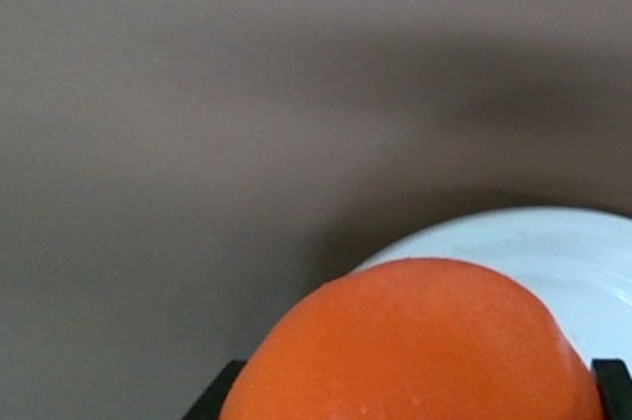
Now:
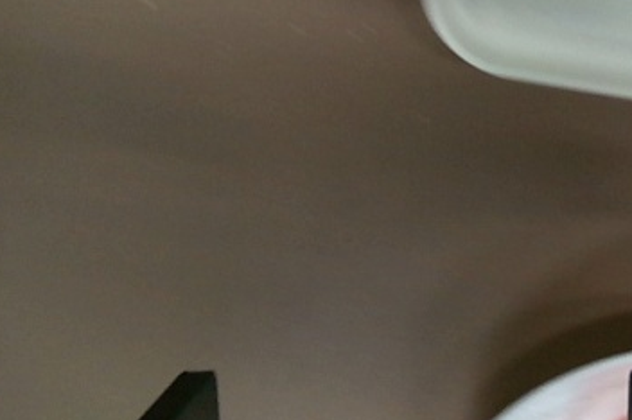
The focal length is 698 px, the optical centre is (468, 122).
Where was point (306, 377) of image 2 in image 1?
[113, 305]
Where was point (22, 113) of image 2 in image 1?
out of view
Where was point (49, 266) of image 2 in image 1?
out of view
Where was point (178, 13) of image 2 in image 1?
out of view
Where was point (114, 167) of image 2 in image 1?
out of view
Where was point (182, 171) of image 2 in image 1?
out of view
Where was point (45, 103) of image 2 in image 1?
out of view
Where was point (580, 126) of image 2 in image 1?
out of view
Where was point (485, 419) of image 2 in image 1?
hidden
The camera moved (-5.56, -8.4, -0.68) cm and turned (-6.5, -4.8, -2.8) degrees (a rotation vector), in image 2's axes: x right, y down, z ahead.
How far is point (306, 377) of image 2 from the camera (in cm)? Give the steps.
Same point in image 1: (113, 305)
Lens distortion: small
With the camera's turn undone = (113, 305) rotated by (6.5, 4.8, 2.8) degrees = (184, 202)
Shift in y = 202 − 377 = -175 px
Pixels from centre = 202 − 122 = 80 px
Depth = (focal length × move down − pixels from centre × move ahead) ÷ shift = (698 × (-8.4) − 80 × (-0.68)) ÷ (-175) = (-5863.2 − (-54.4)) ÷ (-175) = -5808.8 ÷ (-175) = 33.2 cm
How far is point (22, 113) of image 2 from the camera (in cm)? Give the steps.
Same point in image 1: out of view, so can't triangulate
Depth ≈ 27.3 cm
